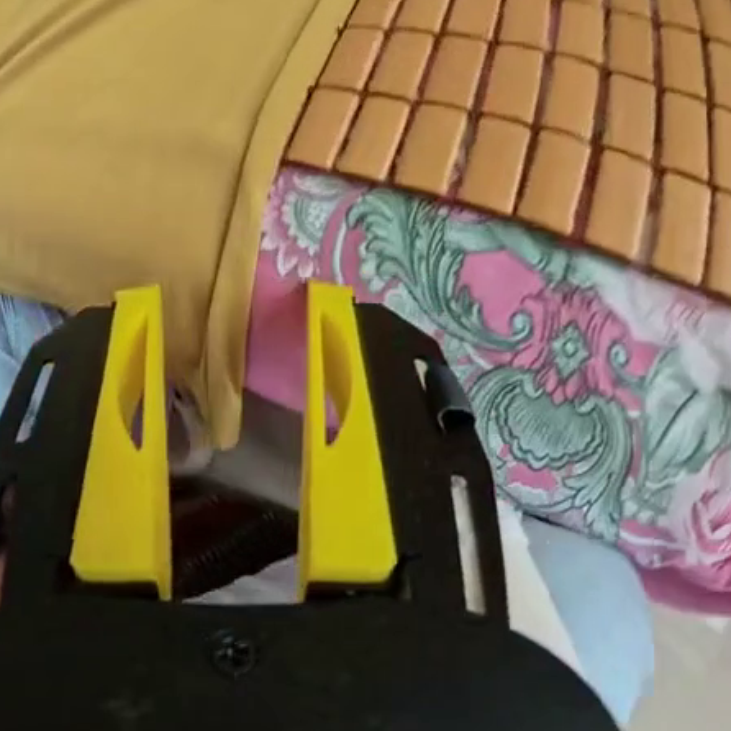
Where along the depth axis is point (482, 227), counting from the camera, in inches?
6.5
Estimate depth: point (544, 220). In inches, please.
6.1
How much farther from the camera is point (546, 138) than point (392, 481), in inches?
3.2
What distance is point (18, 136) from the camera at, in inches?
8.5
